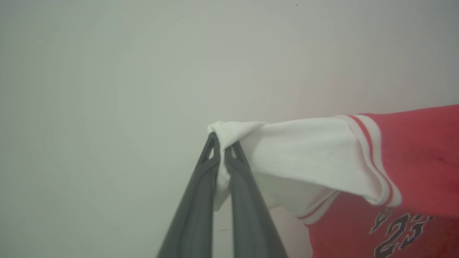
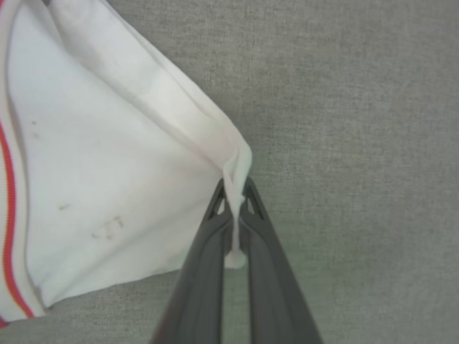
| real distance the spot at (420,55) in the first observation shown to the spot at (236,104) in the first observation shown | 312mm |
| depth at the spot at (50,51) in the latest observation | 95mm |
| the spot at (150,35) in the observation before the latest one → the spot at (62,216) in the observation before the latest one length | 400mm |
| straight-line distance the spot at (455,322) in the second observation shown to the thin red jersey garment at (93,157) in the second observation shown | 242mm |
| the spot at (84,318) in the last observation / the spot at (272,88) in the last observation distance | 147mm |
